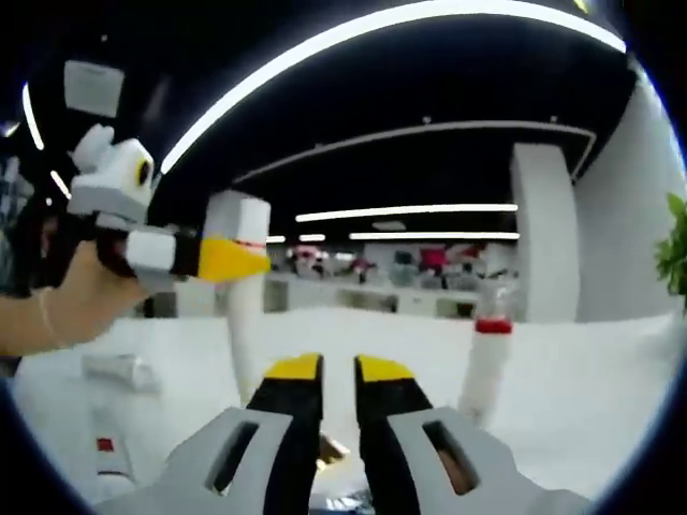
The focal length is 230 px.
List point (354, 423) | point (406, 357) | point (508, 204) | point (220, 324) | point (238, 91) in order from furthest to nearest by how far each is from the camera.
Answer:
point (508, 204)
point (238, 91)
point (220, 324)
point (406, 357)
point (354, 423)

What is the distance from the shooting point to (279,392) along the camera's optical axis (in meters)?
0.074

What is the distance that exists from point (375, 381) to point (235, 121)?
3.494m

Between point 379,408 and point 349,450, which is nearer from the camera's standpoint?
point 379,408

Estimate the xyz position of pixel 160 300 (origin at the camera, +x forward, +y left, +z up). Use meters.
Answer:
(1.380, 1.453, -0.360)

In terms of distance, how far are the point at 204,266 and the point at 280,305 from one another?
3.426 metres

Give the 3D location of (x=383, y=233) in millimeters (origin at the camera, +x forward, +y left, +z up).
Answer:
(5005, -938, 510)

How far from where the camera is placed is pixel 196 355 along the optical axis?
1.046 feet

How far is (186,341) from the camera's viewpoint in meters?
0.365

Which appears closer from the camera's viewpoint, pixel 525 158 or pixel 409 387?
pixel 409 387

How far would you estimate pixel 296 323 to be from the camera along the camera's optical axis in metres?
0.688

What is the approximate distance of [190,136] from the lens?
228.5 cm

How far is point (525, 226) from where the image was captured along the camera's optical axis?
2.043 m

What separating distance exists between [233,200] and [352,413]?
191.92 inches

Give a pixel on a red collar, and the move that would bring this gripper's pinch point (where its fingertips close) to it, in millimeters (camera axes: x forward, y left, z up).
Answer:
(494,325), offset (32, -122, -5)

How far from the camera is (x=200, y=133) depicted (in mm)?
2245

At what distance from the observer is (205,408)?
0.596 ft

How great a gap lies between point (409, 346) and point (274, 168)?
3.894m
